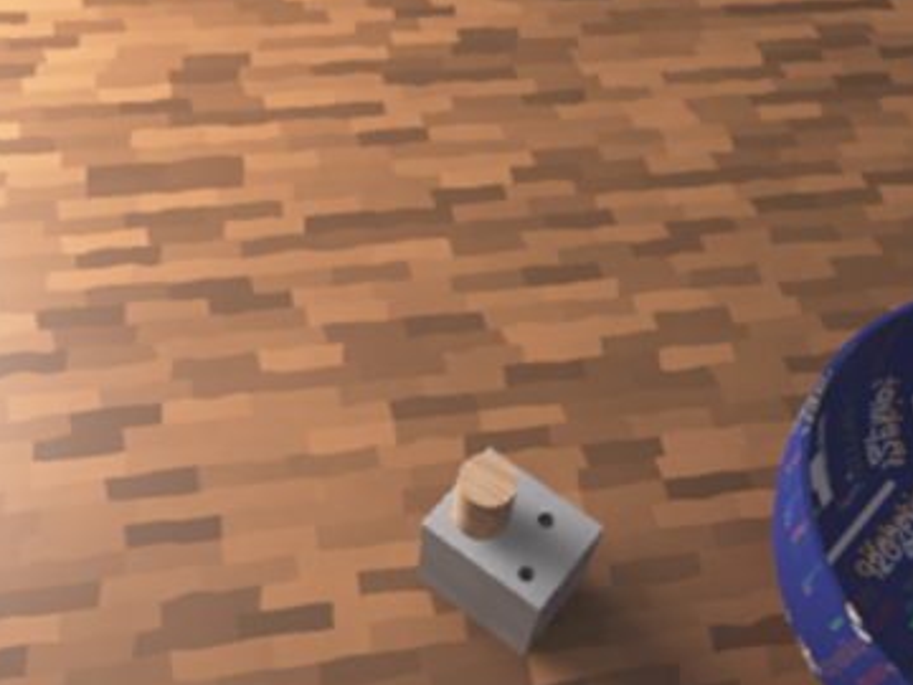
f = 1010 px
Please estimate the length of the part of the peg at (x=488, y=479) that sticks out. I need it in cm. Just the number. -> 3.4
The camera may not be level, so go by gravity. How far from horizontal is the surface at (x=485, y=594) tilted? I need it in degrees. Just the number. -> 90
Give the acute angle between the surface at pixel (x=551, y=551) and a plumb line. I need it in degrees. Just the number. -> 90
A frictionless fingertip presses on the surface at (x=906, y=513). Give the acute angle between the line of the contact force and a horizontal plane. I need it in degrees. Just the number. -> 90
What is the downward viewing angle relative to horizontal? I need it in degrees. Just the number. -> 53
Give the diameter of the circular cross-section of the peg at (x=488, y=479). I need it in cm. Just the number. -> 2.6
